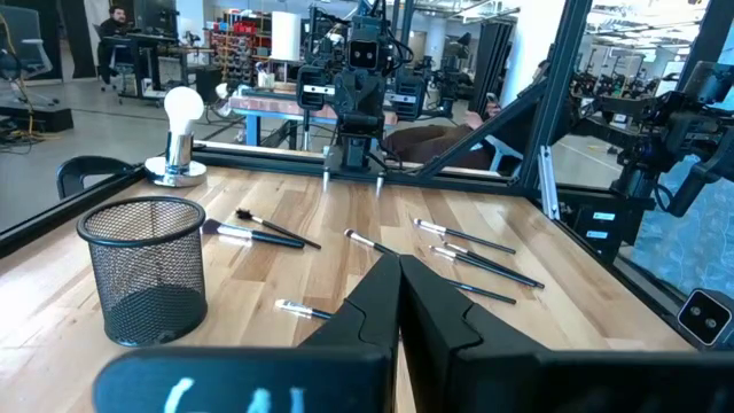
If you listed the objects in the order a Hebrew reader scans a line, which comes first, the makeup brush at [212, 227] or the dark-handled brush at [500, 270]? the dark-handled brush
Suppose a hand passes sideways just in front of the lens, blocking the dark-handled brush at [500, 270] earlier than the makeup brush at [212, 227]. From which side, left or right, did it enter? right
